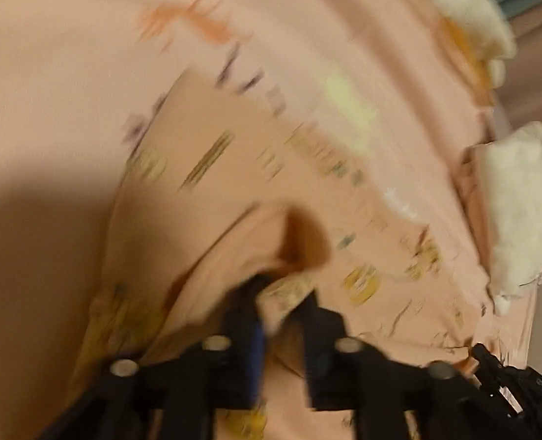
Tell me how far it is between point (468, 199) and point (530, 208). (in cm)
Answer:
about 11.6 cm
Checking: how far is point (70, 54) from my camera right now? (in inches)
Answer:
about 4.3 in
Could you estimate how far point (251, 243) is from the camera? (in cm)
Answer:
about 13.1 cm
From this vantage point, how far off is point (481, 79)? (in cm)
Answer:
about 39.0 cm
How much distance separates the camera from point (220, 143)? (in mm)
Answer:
about 146 mm
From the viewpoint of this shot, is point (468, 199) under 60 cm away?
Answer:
yes
